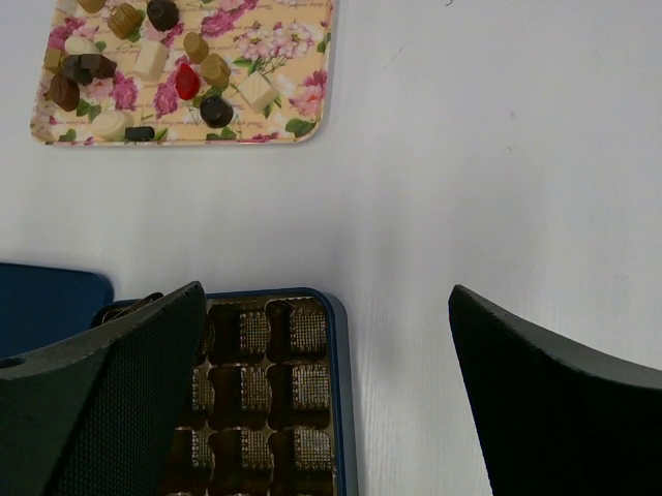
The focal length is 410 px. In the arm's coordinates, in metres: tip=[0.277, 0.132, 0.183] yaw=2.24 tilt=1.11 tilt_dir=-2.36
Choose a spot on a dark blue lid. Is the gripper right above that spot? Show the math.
Dark blue lid: at (49, 305)
Going straight down, the gripper lands at: (377, 318)
Gap right in the picture ≈ -0.300 m
Gap up in the picture ≈ 0.012 m
Picture right, in the arm's axes = (cos(yaw), sin(yaw)) = (cos(2.24), sin(2.24)) = (-0.620, 0.784)
Picture up, in the arm's axes = (-sin(yaw), cos(yaw)) = (-0.784, -0.620)
Move = gap right × picture right + gap up × picture up = -0.300 × (-0.620, 0.784) + 0.012 × (-0.784, -0.620) = (0.177, -0.243) m
Target = tip + move = (0.277, 0.132) + (0.177, -0.243) = (0.454, -0.111) m
Distance to move = √(0.177² + (-0.243)²) = 0.301 m
Lined up (within 0.02 m)? 0.301 ≥ 0.02, so no
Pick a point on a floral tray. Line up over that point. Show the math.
Floral tray: at (274, 38)
Going straight down, the gripper lands at: (377, 318)
Gap right in the picture ≈ -0.088 m
Gap up in the picture ≈ 0.253 m
Picture right, in the arm's axes = (cos(yaw), sin(yaw)) = (cos(2.24), sin(2.24)) = (-0.620, 0.784)
Picture up, in the arm's axes = (-sin(yaw), cos(yaw)) = (-0.784, -0.620)
Move = gap right × picture right + gap up × picture up = -0.088 × (-0.620, 0.784) + 0.253 × (-0.784, -0.620) = (-0.144, -0.226) m
Target = tip + move = (0.277, 0.132) + (-0.144, -0.226) = (0.133, -0.094) m
Distance to move = √((-0.144)² + (-0.226)²) = 0.268 m
Lined up to begin with (within 0.02 m)? 0.268 ≥ 0.02, so no
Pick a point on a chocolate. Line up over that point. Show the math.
Chocolate: at (217, 113)
Going straight down, the gripper lands at: (377, 318)
Gap right in the picture ≈ -0.133 m
Gap up in the picture ≈ 0.175 m
Picture right, in the arm's axes = (cos(yaw), sin(yaw)) = (cos(2.24), sin(2.24)) = (-0.620, 0.784)
Picture up, in the arm's axes = (-sin(yaw), cos(yaw)) = (-0.784, -0.620)
Move = gap right × picture right + gap up × picture up = -0.133 × (-0.620, 0.784) + 0.175 × (-0.784, -0.620) = (-0.055, -0.213) m
Target = tip + move = (0.277, 0.132) + (-0.055, -0.213) = (0.222, -0.081) m
Distance to move = √((-0.055)² + (-0.213)²) = 0.220 m
Lined up to begin with (within 0.02 m)? 0.220 ≥ 0.02, so no
